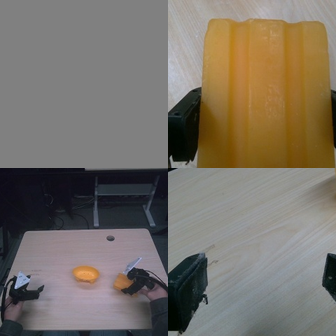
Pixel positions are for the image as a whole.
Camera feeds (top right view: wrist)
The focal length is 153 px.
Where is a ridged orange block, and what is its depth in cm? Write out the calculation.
Pixel: (266, 94)
Edge pixels: (201, 93), (330, 93)
Size in the image = 330 - 201 = 129 px
Physical size ≈ 6.7 cm
Depth = focal length · physical size / size in the image = 153 · 6.7 / 129 = 7.9 cm
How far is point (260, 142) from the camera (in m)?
0.07
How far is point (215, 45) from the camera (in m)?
0.08
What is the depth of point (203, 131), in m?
0.08
